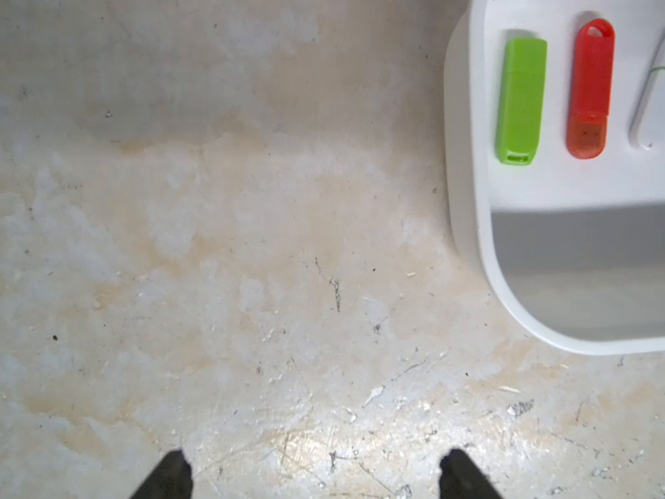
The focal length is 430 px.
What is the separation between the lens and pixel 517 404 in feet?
0.79

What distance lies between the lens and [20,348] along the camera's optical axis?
0.22 metres

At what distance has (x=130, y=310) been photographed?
8.83 inches

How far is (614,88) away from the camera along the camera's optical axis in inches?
8.70

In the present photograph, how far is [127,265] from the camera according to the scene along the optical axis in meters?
0.22

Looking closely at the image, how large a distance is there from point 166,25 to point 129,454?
0.21 meters

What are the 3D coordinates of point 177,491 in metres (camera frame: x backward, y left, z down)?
(-0.086, 0.030, 0.043)

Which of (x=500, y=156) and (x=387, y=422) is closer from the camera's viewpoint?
(x=500, y=156)

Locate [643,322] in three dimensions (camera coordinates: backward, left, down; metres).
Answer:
(-0.182, -0.129, 0.028)

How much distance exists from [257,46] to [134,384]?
0.17 meters

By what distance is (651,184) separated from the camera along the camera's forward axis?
0.23m

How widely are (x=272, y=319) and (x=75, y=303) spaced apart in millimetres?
100

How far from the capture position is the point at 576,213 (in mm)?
228

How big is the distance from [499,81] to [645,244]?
0.373 ft

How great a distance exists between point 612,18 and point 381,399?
0.22m

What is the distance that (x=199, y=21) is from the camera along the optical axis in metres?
0.21

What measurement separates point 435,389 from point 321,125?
0.14 m

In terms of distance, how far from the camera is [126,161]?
0.22 meters

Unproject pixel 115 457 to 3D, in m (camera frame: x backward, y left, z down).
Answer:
(-0.232, 0.113, 0.101)
